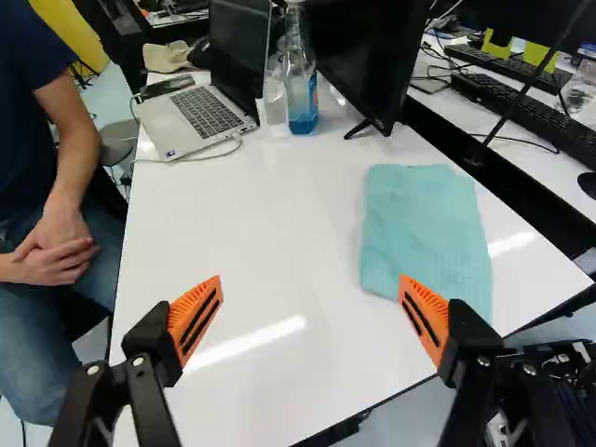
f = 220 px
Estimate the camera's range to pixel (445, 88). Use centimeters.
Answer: 60.6 centimeters
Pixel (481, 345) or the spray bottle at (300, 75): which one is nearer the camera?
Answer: pixel (481, 345)
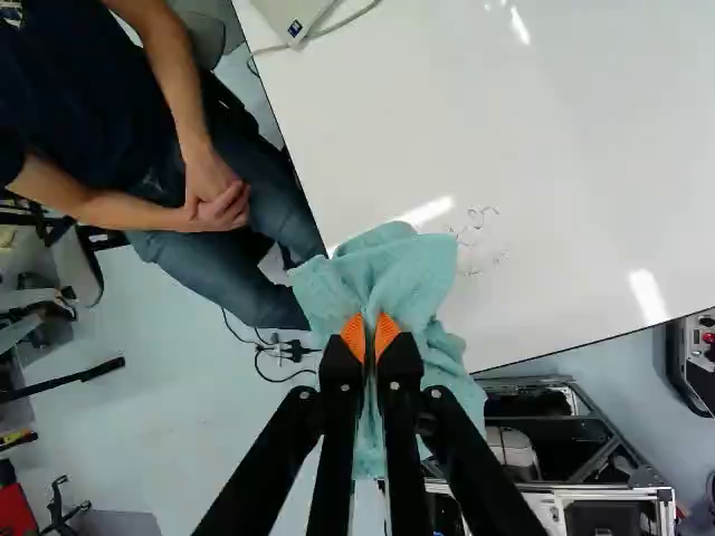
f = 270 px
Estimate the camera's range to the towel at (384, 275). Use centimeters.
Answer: 17.8 centimeters
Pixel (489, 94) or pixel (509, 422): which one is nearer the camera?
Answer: pixel (489, 94)
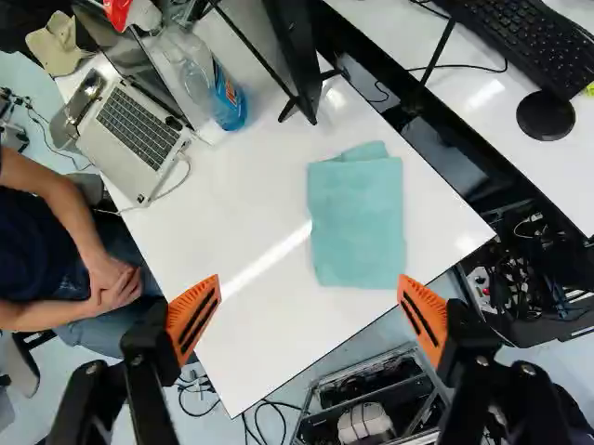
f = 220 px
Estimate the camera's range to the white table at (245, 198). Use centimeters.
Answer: 48.9 centimeters
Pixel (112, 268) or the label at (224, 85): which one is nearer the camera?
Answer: the label at (224, 85)
